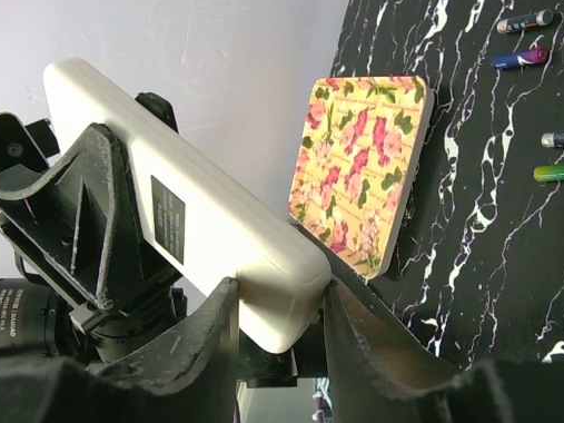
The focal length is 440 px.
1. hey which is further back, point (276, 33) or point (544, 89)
point (276, 33)
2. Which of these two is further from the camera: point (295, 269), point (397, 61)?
point (397, 61)
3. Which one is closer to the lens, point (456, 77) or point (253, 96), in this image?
point (456, 77)
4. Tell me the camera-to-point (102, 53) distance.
0.611 m
